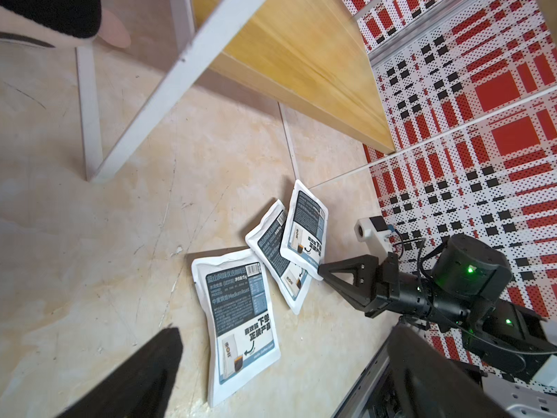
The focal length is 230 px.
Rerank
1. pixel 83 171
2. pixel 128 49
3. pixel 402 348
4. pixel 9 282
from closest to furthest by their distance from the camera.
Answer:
pixel 402 348 < pixel 9 282 < pixel 83 171 < pixel 128 49

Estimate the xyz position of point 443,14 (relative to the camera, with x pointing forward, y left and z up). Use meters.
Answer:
(0.614, -0.445, 0.490)

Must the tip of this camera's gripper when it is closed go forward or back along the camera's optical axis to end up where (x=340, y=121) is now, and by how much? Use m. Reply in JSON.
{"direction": "forward", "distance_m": 0.093}

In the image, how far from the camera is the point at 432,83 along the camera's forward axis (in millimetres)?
653

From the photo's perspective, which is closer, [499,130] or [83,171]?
[83,171]

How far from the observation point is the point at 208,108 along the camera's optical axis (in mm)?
303

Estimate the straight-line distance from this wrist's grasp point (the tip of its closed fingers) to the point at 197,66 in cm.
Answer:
11.5

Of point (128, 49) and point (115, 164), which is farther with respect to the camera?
point (128, 49)

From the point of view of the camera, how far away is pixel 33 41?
16.0 cm

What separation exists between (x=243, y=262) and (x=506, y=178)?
672mm

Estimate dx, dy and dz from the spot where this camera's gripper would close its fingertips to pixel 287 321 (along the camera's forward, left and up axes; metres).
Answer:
(0.213, -0.009, -0.088)

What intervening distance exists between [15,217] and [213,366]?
184 millimetres

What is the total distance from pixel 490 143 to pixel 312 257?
57.7 cm

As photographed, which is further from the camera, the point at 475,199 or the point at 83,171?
the point at 475,199

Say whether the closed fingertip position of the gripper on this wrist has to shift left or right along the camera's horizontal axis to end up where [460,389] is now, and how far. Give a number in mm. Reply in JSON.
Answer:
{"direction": "right", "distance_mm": 45}

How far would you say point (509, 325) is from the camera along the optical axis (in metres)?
0.281

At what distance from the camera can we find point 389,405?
40.6 centimetres

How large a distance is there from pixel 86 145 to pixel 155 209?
70 millimetres

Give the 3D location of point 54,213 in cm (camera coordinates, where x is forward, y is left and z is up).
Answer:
(17.2, 16.0, -0.3)

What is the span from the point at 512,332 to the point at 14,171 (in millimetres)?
500

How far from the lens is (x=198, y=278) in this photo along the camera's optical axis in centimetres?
23.1

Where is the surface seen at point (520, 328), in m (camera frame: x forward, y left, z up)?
(0.279, -0.295, -0.136)

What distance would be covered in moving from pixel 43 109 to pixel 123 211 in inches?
3.52

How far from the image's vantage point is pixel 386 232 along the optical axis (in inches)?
15.63

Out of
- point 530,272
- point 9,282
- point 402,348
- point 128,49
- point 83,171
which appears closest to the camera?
point 402,348

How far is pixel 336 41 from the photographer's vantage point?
0.772 ft

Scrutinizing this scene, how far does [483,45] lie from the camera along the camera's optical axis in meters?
0.578
